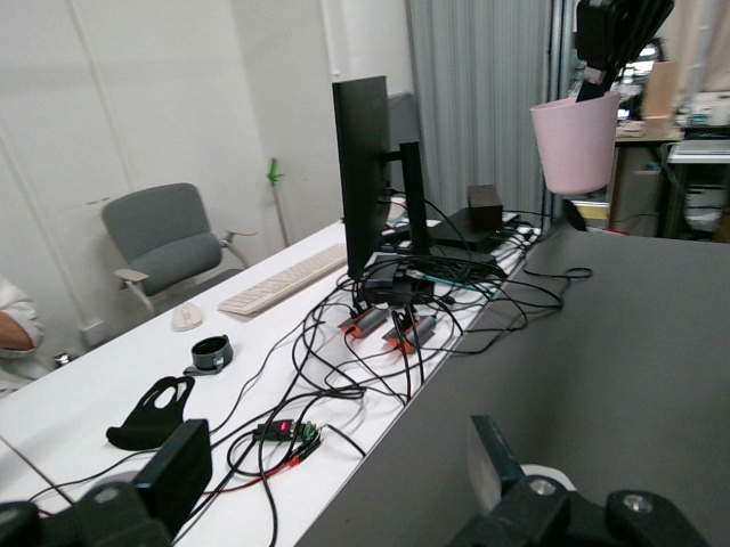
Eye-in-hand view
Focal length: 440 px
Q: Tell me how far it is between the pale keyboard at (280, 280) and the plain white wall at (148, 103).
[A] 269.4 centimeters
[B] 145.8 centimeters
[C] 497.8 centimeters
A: B
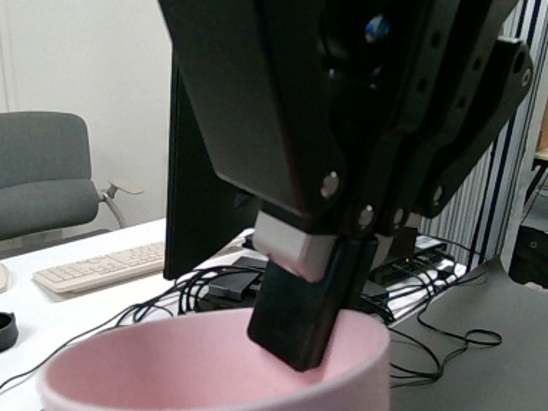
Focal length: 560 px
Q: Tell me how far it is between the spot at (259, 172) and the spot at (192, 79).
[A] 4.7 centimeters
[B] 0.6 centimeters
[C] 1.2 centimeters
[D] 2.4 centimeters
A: D
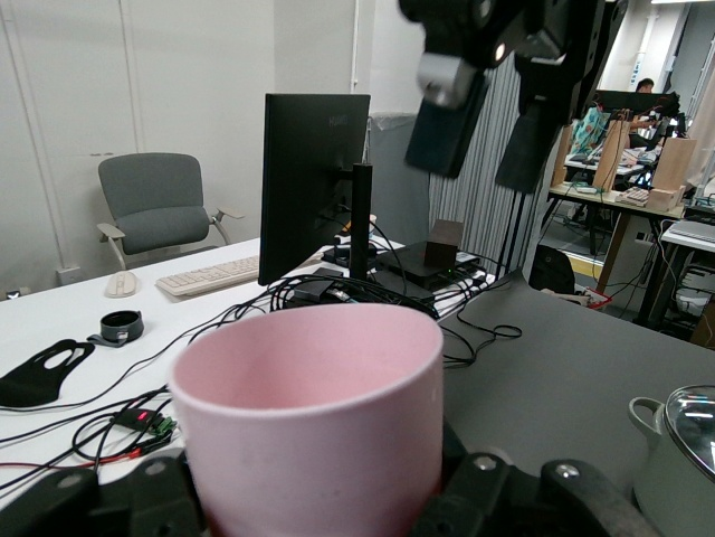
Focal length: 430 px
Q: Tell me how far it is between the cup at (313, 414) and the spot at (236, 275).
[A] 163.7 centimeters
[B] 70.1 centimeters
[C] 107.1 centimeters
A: C
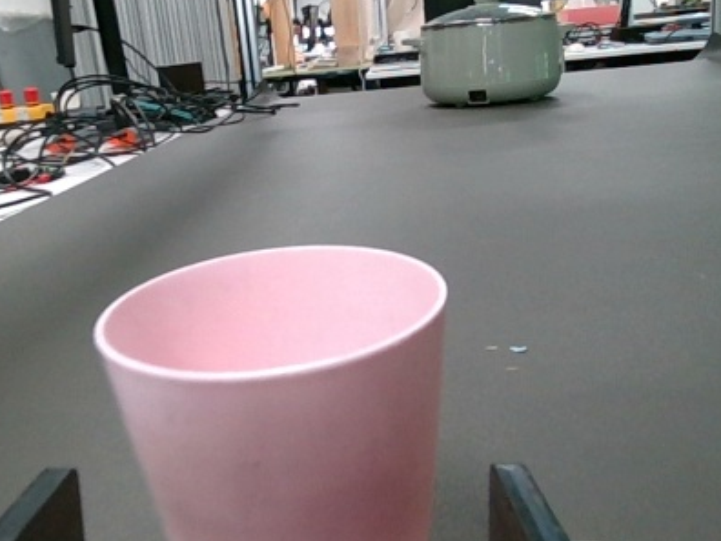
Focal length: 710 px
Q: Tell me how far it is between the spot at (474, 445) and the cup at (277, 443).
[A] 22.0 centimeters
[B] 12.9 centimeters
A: B
